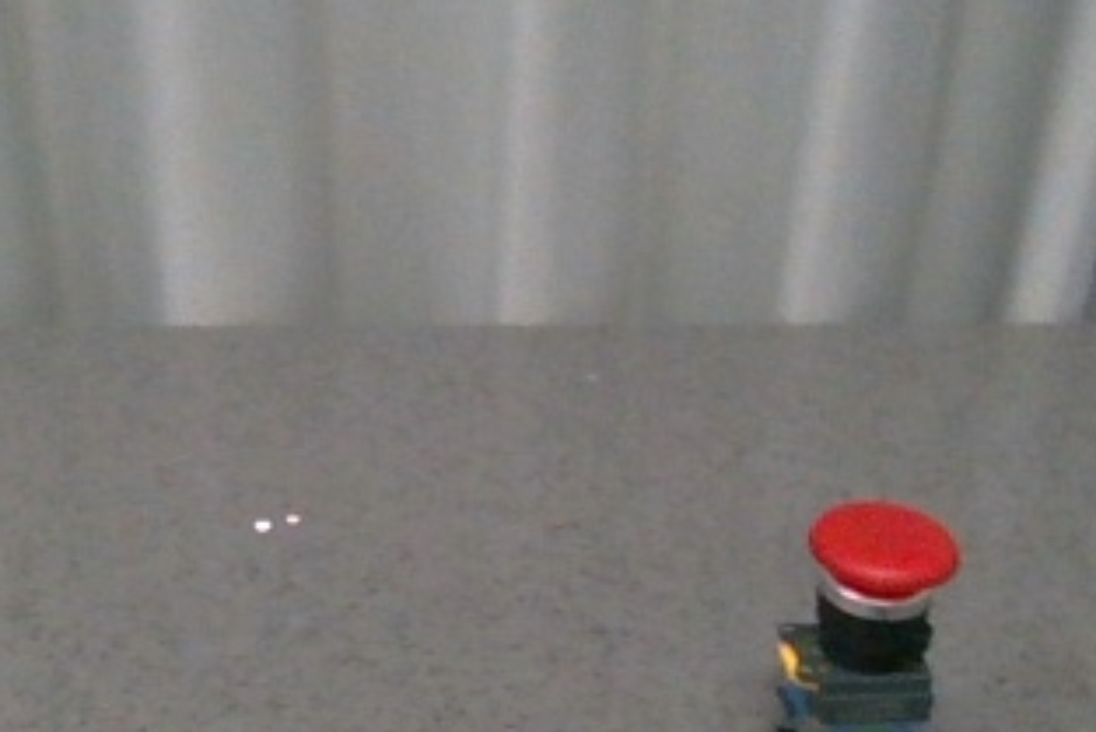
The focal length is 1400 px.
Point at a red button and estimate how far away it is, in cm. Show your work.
Location: (884, 551)
Opposite edges: (814, 551), (957, 551)
Span in pixels = 957 - 814 = 143 px
Physical span ≈ 3.6 cm
Depth = focal length * physical span / span in pixels = 1400 * 3.6 / 143 = 35.2 cm
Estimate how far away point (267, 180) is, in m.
0.66
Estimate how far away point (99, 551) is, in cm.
50.7
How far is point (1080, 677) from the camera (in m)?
0.43
